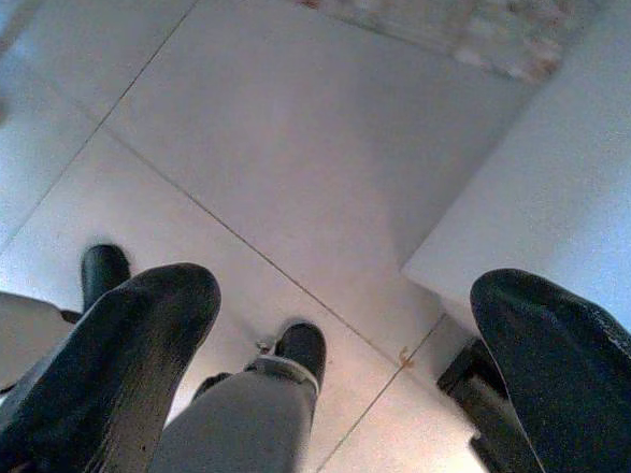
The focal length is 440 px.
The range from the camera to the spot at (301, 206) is 24.7in.
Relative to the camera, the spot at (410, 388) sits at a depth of 24.4in.
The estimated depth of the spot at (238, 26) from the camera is 25.0in.
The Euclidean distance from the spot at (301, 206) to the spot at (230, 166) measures 4.8in.
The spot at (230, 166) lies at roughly 24.9in from the camera.
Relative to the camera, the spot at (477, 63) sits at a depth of 24.1in.
